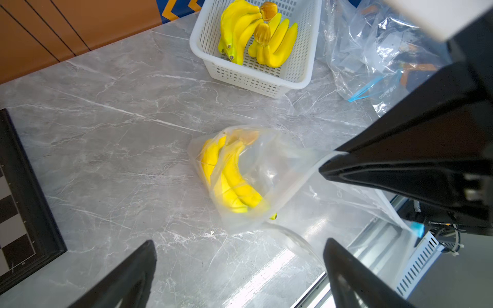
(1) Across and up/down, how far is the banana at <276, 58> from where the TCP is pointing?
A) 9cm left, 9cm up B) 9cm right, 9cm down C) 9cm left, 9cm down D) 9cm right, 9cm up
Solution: D
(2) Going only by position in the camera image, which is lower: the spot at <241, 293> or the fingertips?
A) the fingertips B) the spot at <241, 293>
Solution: B
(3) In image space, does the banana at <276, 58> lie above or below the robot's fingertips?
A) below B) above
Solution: B
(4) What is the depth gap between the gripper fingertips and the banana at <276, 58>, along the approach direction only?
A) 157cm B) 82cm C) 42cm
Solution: C
